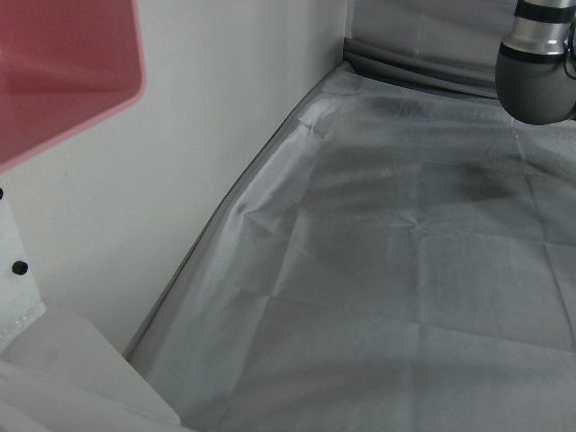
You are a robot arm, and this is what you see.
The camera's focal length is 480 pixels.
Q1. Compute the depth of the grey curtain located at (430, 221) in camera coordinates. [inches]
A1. Roughly 30.0 in.

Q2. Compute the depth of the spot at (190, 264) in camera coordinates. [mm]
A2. About 614 mm.

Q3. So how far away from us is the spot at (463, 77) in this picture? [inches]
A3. Approximately 48.0 in.

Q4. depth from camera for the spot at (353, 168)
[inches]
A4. 34.2 in.

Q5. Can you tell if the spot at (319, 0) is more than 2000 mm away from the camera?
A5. no

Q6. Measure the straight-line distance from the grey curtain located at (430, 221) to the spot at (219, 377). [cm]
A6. About 42.2 cm, straight-line.

